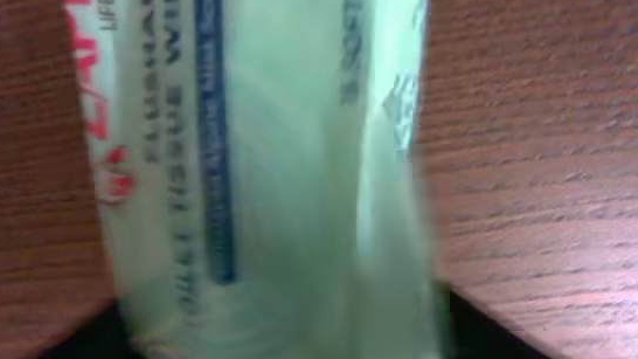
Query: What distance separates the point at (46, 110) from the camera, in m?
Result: 0.096
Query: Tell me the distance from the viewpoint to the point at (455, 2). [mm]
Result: 86
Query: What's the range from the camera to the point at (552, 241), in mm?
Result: 97
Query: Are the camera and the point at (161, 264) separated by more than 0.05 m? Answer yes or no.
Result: Yes
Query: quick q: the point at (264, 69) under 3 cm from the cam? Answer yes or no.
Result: No
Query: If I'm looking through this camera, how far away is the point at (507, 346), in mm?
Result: 64
